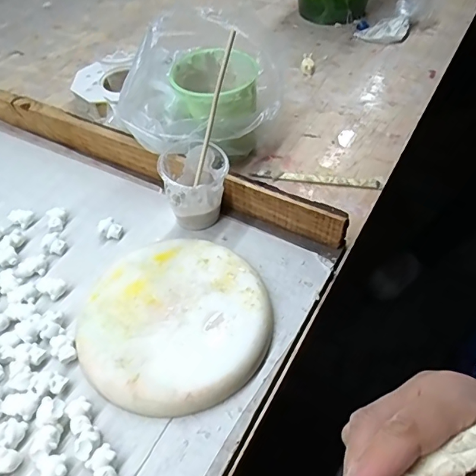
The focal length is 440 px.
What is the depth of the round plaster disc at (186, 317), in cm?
38.3
